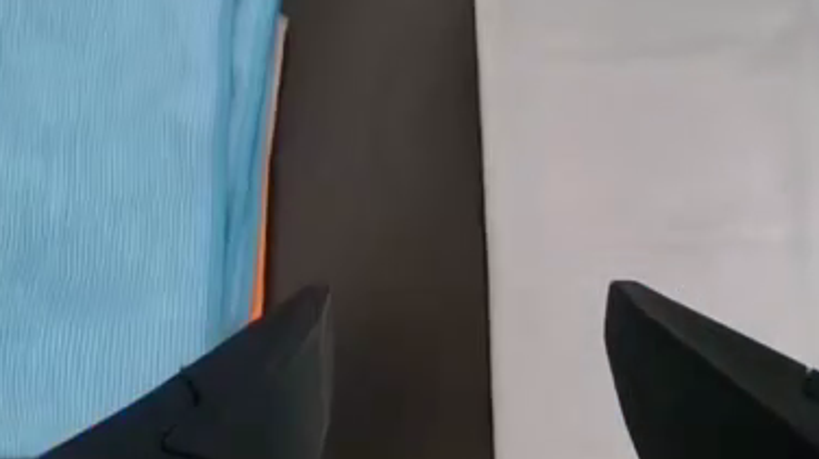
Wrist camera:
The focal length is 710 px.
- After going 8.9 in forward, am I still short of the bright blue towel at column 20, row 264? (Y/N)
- N.
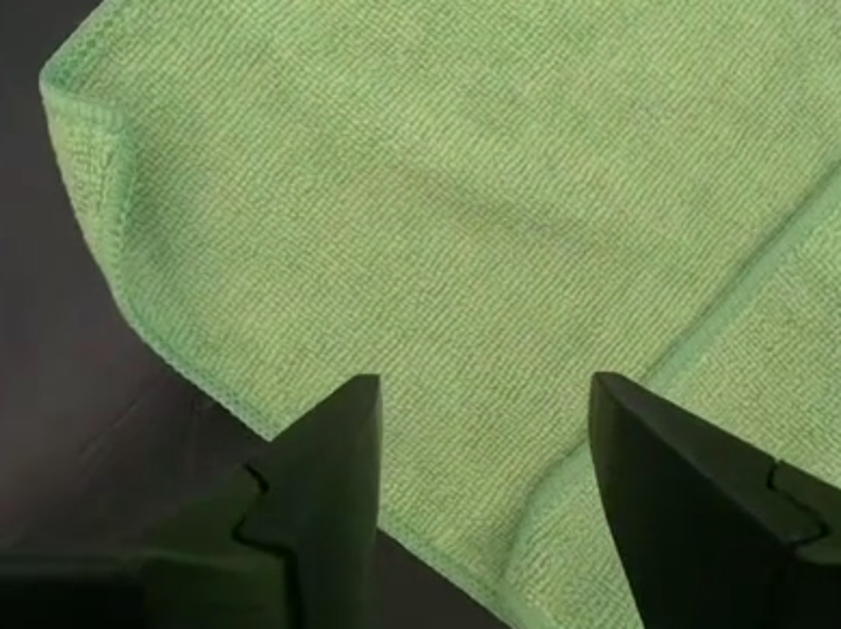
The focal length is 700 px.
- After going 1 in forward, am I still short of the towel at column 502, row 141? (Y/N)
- Y.
